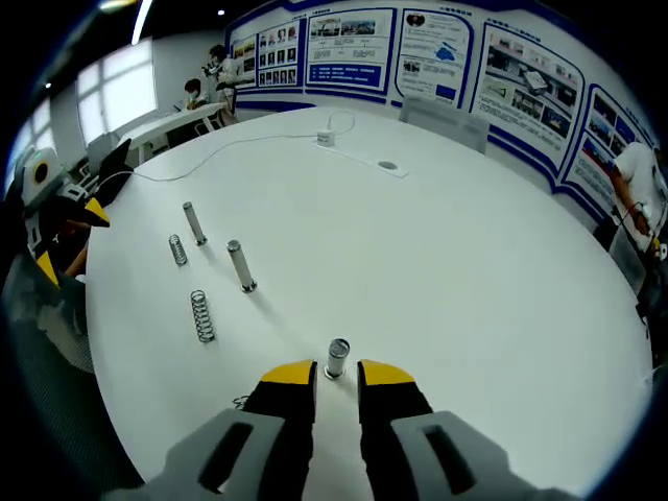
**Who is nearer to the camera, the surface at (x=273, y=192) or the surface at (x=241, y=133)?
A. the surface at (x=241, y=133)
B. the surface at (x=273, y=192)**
B

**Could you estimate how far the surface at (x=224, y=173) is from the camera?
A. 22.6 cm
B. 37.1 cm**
B

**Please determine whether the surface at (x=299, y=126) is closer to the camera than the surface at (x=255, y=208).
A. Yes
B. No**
B

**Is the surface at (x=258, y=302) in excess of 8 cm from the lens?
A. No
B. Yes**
B

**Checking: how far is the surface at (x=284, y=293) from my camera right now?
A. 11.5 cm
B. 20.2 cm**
B

